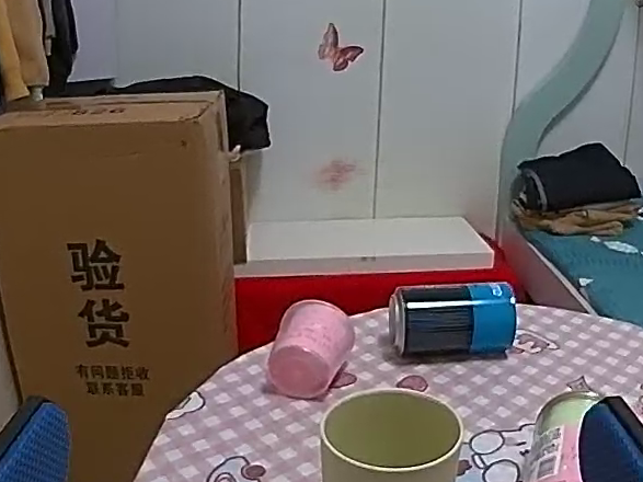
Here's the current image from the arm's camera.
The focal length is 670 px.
**Question:** From where the camera stands, is the pink cup located at (313, 343) or the tall cardboard box located at (106, 199) closer?
**Answer:** pink cup

**Question:** Tell me the actual length of the pink cup located at (313, 343). I need it in cm.
**Answer:** 8.5

**Question:** Not the length, the width: how wide is the pink cup located at (313, 343) in cm?
**Answer:** 5.9

**Question:** I'm wondering how far the pink cup located at (313, 343) is from the tall cardboard box located at (106, 199). I need it in cm.
**Answer:** 72.0

